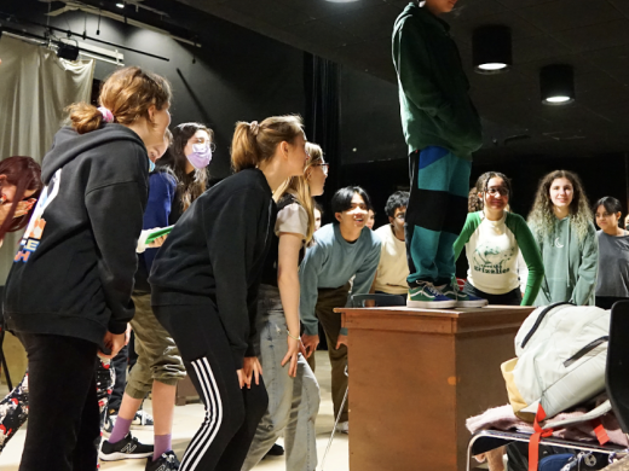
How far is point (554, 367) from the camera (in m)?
1.931
